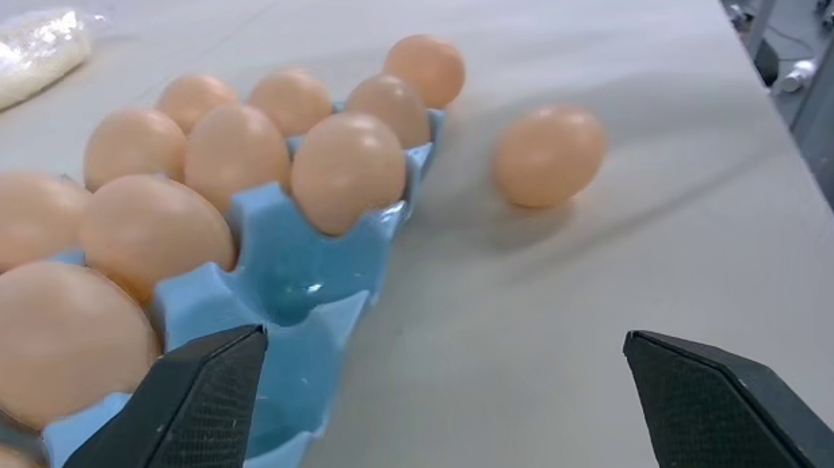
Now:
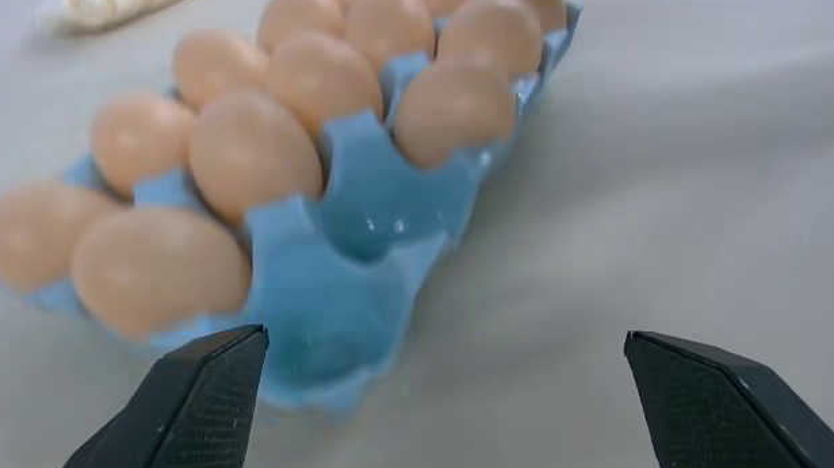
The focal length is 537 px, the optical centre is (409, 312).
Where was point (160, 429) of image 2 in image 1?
on the gripper
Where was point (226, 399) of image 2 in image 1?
on the gripper
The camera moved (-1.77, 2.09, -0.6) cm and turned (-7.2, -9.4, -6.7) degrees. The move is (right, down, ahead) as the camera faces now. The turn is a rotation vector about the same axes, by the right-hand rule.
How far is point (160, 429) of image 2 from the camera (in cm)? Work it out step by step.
Match in image 1: it moves with the camera, so can't triangulate
Depth ≈ 6.2 cm
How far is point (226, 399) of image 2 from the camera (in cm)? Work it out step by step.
Match in image 1: it moves with the camera, so can't triangulate
Depth ≈ 8.0 cm
